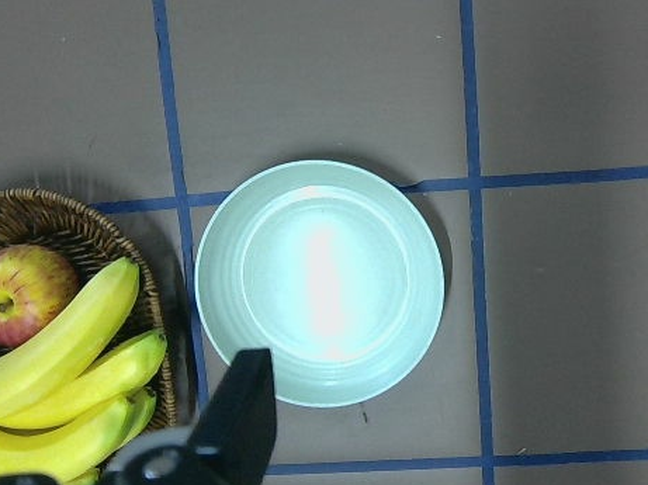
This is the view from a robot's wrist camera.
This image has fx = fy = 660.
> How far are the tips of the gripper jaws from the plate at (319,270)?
The gap from the gripper tips to the plate at (319,270) is around 15.0 inches.
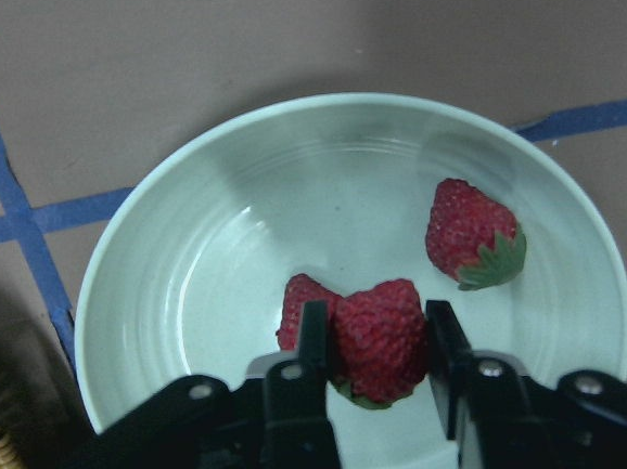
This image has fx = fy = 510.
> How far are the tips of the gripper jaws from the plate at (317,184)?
The gap from the gripper tips to the plate at (317,184) is around 2.1 inches.
